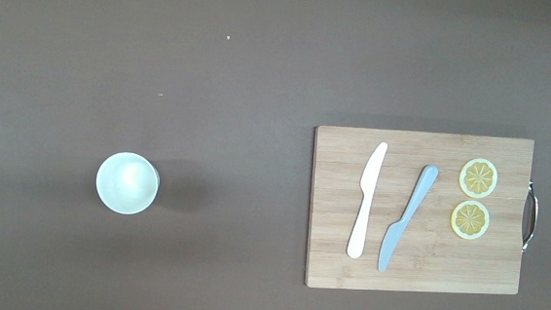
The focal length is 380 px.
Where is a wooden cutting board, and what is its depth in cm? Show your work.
Position in the image: (432, 260)
Edge pixels: (310, 205), (522, 219)
Apparent span = sqrt((522 - 310)**2 + (219 - 205)**2) = 212 px
True span ~ 32.5 cm
Depth = focal length * true span / apparent span = 380 * 32.5 / 212 = 58.3 cm
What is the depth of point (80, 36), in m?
0.53
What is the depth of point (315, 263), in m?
0.56
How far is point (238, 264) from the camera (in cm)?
56.2
